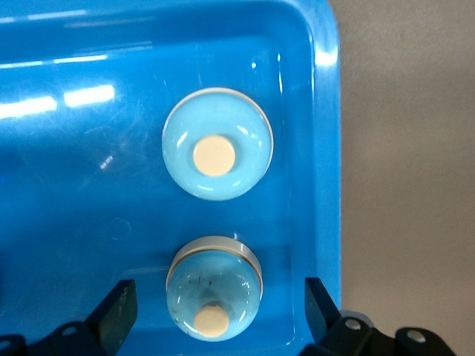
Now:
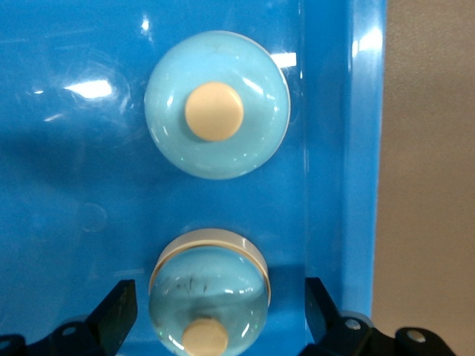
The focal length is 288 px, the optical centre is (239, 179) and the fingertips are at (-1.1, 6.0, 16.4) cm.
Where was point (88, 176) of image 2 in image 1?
[116, 197]
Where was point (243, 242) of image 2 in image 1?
[241, 248]
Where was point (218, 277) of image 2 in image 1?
[220, 274]
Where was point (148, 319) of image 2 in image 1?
[165, 308]
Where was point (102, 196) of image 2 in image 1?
[127, 212]
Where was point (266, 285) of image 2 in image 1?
[259, 280]
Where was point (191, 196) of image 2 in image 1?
[199, 210]
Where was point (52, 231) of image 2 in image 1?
[87, 239]
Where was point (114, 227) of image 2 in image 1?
[137, 235]
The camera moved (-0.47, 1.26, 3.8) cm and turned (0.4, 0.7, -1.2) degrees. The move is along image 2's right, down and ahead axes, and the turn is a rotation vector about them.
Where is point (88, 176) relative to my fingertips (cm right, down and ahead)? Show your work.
Match in image 1: (116, 197)
Lens distortion: small
Without the rotation = (116, 197) rotated by (-0.4, -0.7, 1.2) degrees = (111, 196)
Shift in x = 111 - 88 = 23 px
Pixels from centre = 111 - 239 = -128 px
Depth = (focal length · move right - pixels from centre · move ahead) / shift = (288 · (-0.47) - (-128) · 3.8) / 23 = (-135.36 - (-486.4)) / 23 = 351.04 / 23 = 15.3 cm
Right of the camera = (x - centre x) · depth / focal length = (88 - 239) · 15.3 / 288 = -8.0 cm
Down from the camera = (y - centre y) · depth / focal length = (176 - 179) · 15.3 / 288 = -0.2 cm
Offset = (right, down, depth) - fingertips = (-8.0, -0.2, 15.3) - (-1.1, 6.0, 16.4) = (-6.9, -6.2, -1.1) cm
Between the fingers? no
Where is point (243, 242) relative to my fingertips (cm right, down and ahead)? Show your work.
Match in image 1: (241, 248)
Lens distortion: small
Without the rotation = (241, 248) rotated by (-0.4, -0.7, 1.2) degrees = (236, 250)
Shift in y = 250 - 242 = 8 px, too small to triangulate
Depth by eye ≈ 14.8 cm
Right of the camera = (x - centre x) · depth / focal length = (243 - 239) · 14.8 / 288 = 0.2 cm
Down from the camera = (y - centre y) · depth / focal length = (242 - 179) · 14.8 / 288 = 3.2 cm
Offset = (right, down, depth) - fingertips = (0.2, 3.2, 14.8) - (-1.1, 6.0, 16.4) = (1.3, -2.8, -1.6) cm
Between the fingers? no
